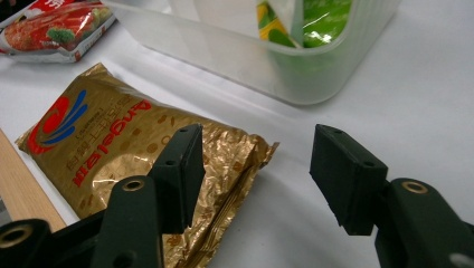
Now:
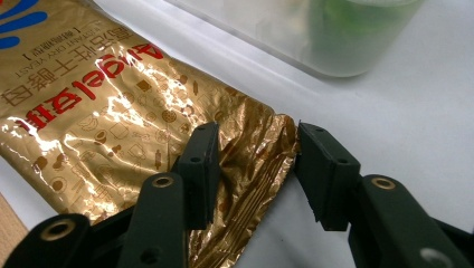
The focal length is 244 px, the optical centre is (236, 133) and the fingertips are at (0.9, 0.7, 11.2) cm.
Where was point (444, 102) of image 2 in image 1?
[407, 113]
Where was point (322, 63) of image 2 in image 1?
[293, 94]
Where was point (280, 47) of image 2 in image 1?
[259, 86]
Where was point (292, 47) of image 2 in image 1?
[267, 85]
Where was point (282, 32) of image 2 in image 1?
[259, 74]
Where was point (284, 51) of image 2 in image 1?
[263, 89]
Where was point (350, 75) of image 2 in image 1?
[318, 101]
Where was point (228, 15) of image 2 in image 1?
[218, 66]
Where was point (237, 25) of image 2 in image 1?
[226, 72]
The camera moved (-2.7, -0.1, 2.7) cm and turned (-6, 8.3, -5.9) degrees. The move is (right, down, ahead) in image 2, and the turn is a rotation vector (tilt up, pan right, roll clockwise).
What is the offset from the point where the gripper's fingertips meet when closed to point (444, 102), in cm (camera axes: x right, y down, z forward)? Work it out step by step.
In image 1: (407, 113)
Lens distortion: small
Corrected for the turn = (407, 113) rotated by (6, -8.3, 5.9) degrees = (363, 105)
Disparity in x = 363 - 444 = -81 px
Pixels from centre = 363 - 236 = 127 px
Depth = (focal length * move right - pixels from centre * move ahead) / disparity = (244 * (-2.7) - 127 * 2.7) / (-81) = (-658.8 - 342.9) / (-81) = -1001.7 / (-81) = 12.4 cm
Right of the camera = (x - centre x) * depth / focal length = (444 - 236) * 12.4 / 244 = 10.6 cm
Down from the camera = (y - centre y) * depth / focal length = (102 - 133) * 12.4 / 244 = -1.6 cm
Offset = (right, down, depth) - fingertips = (10.6, -1.6, 12.4) - (0.9, 0.7, 11.2) = (9.7, -2.3, 1.2) cm
Between the fingers? no
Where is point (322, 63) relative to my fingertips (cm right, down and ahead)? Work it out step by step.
In image 1: (293, 94)
Lens distortion: small
Corrected for the turn = (293, 94) rotated by (6, -8.3, 5.9) degrees = (263, 73)
Disparity in x = 263 - 322 = -59 px
Pixels from centre = 263 - 236 = 27 px
Depth = (focal length * move right - pixels from centre * move ahead) / disparity = (244 * (-2.7) - 27 * 2.7) / (-59) = (-658.8 - 72.9) / (-59) = -731.7 / (-59) = 12.4 cm
Right of the camera = (x - centre x) * depth / focal length = (322 - 236) * 12.4 / 244 = 4.4 cm
Down from the camera = (y - centre y) * depth / focal length = (63 - 133) * 12.4 / 244 = -3.6 cm
Offset = (right, down, depth) - fingertips = (4.4, -3.6, 12.4) - (0.9, 0.7, 11.2) = (3.5, -4.3, 1.2) cm
Between the fingers? no
